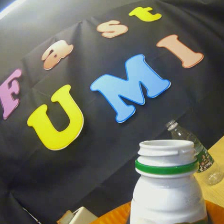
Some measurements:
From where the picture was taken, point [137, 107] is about 730 mm away.
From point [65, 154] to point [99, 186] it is 233 mm.
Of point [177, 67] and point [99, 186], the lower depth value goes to point [99, 186].
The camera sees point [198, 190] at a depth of 77 mm.
